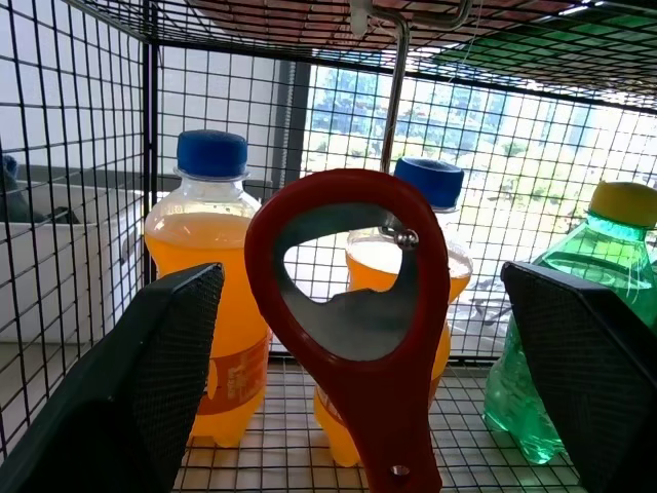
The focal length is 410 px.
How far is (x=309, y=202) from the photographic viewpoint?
0.296ft

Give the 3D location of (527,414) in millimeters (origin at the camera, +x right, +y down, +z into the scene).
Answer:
(125, 106, 253)

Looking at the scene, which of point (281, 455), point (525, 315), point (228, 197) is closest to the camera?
point (525, 315)

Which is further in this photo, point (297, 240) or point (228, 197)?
point (228, 197)

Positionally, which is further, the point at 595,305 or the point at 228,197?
the point at 228,197

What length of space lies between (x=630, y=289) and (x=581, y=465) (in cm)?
17.3

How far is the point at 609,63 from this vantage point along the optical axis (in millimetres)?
202

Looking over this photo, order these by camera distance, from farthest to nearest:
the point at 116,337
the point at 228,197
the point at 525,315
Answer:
the point at 228,197 > the point at 525,315 > the point at 116,337

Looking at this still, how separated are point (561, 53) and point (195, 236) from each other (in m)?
0.195

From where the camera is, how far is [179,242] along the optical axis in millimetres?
171

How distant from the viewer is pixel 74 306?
27.3 cm

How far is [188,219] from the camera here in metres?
0.173

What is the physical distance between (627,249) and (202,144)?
8.40 inches

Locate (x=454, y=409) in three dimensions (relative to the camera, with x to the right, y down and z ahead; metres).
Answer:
(0.089, 0.116, 0.286)

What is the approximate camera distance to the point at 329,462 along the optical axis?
8.93 inches

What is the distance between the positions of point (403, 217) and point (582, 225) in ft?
0.592

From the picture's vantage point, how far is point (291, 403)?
26.5 cm

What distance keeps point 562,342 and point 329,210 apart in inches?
2.09

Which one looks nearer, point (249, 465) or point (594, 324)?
point (594, 324)

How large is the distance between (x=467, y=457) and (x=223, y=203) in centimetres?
21.2

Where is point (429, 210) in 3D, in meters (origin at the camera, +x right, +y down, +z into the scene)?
(0.022, -0.008, 0.087)

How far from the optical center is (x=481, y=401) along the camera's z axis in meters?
0.297

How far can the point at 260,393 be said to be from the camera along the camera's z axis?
0.222 meters
